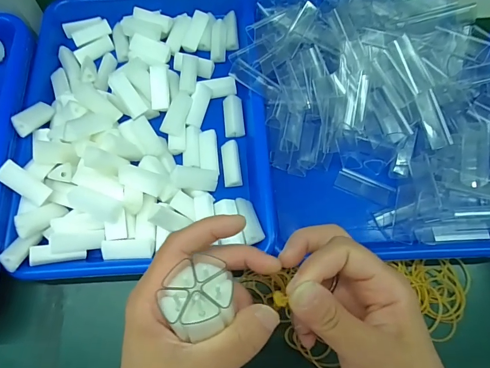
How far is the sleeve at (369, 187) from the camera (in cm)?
33.7
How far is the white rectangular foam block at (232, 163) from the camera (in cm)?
34.5
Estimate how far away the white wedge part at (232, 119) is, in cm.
36.5
